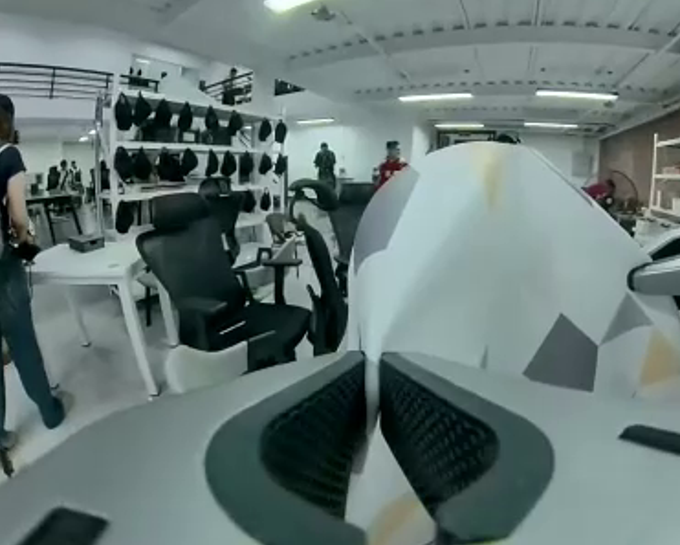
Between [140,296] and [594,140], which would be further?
[594,140]

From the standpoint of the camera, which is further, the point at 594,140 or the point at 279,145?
the point at 594,140

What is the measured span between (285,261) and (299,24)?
2830 millimetres

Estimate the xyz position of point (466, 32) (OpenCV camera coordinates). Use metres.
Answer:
(1.349, -2.622, 2.114)

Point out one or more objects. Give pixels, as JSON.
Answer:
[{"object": "white table", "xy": [98, 266]}, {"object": "tablecloth", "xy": [492, 279]}]

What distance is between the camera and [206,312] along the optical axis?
1025 mm

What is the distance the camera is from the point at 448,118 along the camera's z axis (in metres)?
4.705

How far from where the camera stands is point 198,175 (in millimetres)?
2522

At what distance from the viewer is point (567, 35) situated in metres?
1.575

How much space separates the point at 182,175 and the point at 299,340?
6.393 feet

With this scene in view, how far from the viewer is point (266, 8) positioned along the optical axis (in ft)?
6.580

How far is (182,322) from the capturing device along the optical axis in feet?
4.267

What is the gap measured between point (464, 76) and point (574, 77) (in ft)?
6.197

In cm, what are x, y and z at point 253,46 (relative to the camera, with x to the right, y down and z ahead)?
(-126.2, -290.7, 288.6)

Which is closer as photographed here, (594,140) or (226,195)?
(226,195)

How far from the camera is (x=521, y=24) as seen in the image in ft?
5.833

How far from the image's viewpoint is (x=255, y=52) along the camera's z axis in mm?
3012

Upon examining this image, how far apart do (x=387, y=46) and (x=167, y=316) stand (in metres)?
3.593
